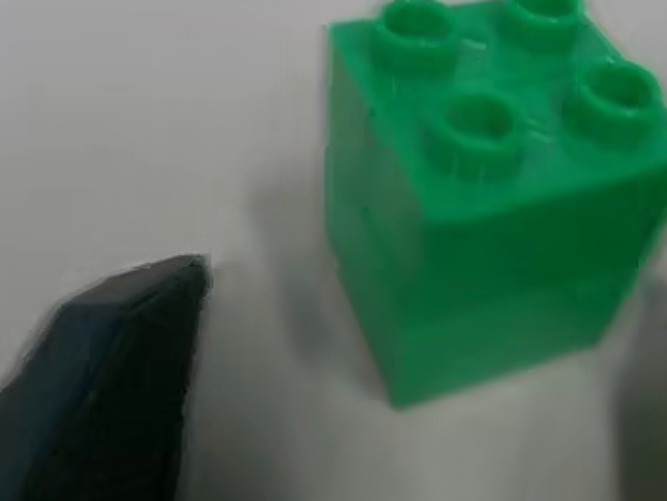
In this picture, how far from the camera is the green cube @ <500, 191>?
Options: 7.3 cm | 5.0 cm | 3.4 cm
7.3 cm

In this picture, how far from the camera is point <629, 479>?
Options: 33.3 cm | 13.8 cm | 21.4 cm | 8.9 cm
8.9 cm

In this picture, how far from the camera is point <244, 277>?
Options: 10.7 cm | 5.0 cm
10.7 cm

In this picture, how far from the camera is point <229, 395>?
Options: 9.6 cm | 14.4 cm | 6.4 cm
9.6 cm

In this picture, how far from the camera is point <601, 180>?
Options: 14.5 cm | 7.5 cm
7.5 cm

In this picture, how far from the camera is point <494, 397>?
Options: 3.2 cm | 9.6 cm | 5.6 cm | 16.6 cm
9.6 cm

